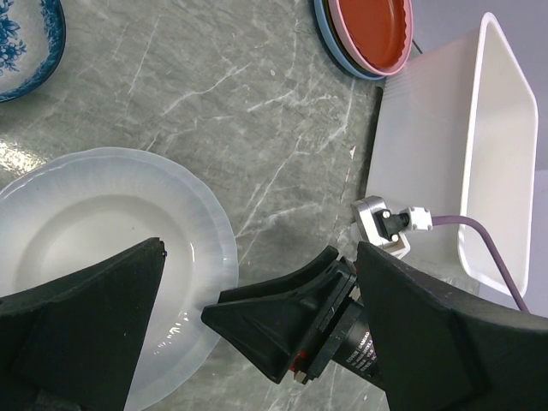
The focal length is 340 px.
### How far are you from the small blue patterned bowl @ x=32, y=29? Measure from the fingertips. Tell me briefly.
About 0.234 m straight-line.

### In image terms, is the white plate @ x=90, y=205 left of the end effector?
yes

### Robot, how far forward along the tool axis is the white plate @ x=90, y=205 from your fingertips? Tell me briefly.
0.079 m along the approach axis.

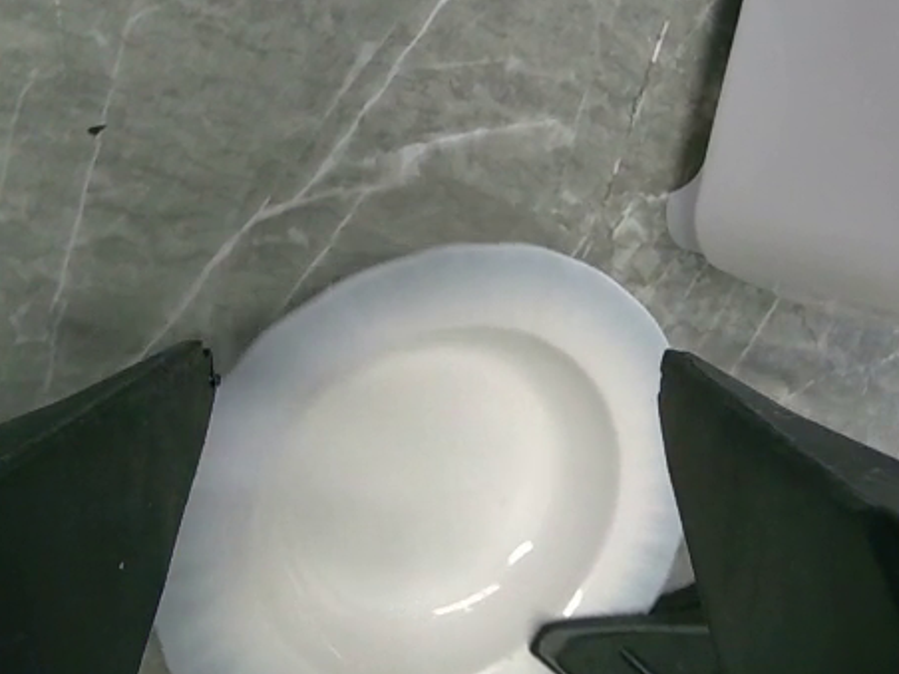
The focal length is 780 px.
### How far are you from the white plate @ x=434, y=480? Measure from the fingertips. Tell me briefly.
About 0.164 m straight-line.

